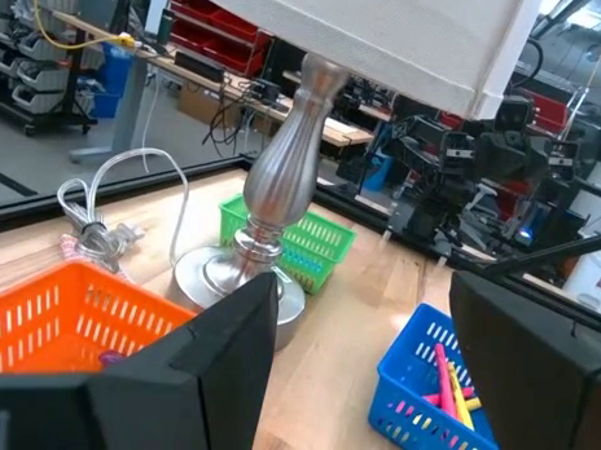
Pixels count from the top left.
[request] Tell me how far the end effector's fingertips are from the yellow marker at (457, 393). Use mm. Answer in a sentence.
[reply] The yellow marker at (457, 393) is located 314 millimetres from the end effector's fingertips.
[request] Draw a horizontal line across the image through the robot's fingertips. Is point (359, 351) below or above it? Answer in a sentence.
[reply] Point (359, 351) appears below the robot's fingertips in the image.
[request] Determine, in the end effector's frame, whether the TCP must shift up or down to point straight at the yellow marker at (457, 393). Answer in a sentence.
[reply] For pointing at the yellow marker at (457, 393), the required vertical shift in gripper coordinates is down.
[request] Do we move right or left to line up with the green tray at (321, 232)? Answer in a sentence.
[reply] Measured against the claw, the green tray lies left.
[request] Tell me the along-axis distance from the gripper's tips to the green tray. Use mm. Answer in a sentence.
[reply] Looking down the gripper's axis, the fingertips are behind the green tray by 423 millimetres.
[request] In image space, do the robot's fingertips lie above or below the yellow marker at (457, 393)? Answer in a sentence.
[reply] The robot's fingertips appear above the yellow marker at (457, 393) in the picture.
